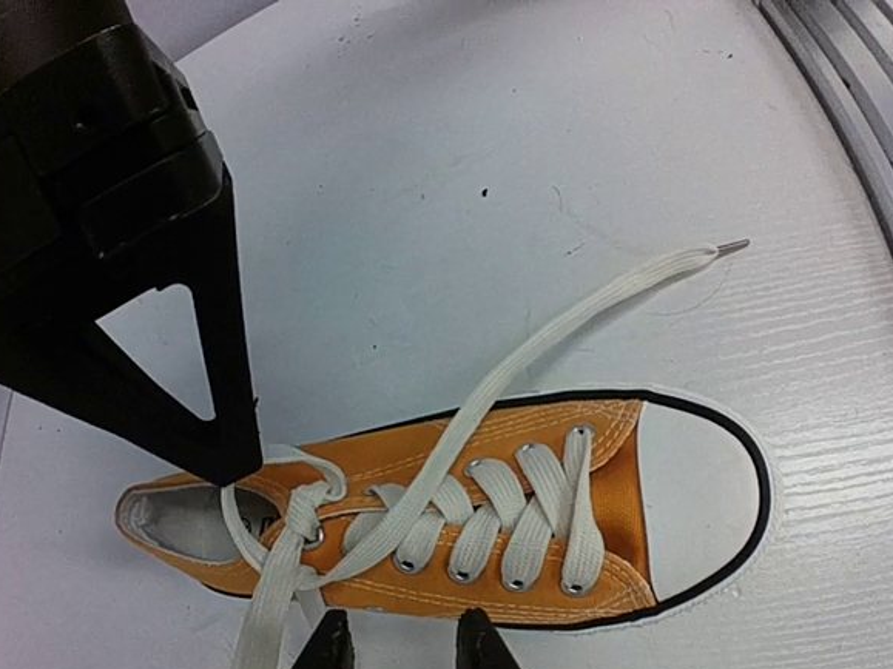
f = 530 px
Q: Looking down the gripper's axis, how far ahead of the tips is the white toe cap seen at (699, 481) (cm)?
A: 4.3 centimetres
Q: What distance along the pointing axis separates the jaws from the shoe seen at (576, 509) (cm)?
A: 4.5 centimetres
Q: I need to center on the shoe seen at (576, 509). Shift left or right?
A: right
